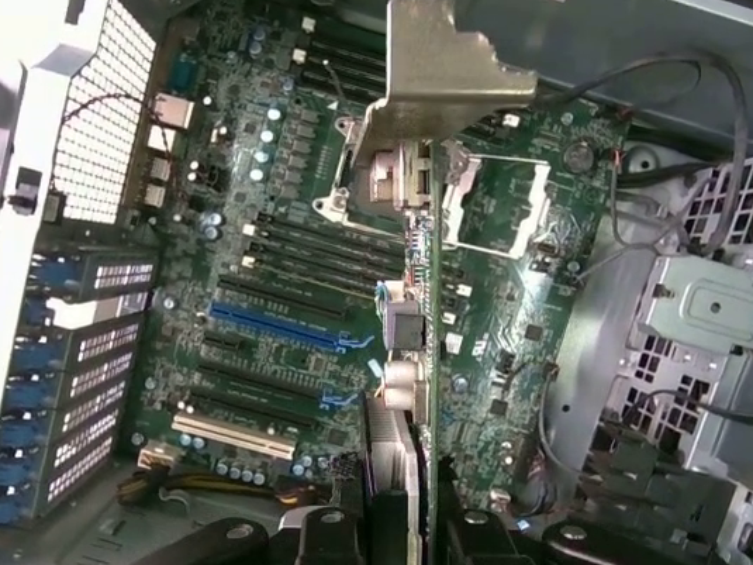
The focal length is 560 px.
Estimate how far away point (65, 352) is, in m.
0.28
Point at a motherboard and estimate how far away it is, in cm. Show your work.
Position in the image: (273, 326)
Opposite edges: (133, 207), (566, 325)
Apparent span = √((566 − 133)² + (325 − 207)²) = 449 px
Physical span ≈ 30.6 cm
Distance = focal length × physical span ÷ apparent span = 560 × 30.6 ÷ 449 = 38.2 cm
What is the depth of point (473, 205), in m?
0.38
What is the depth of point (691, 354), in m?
0.35
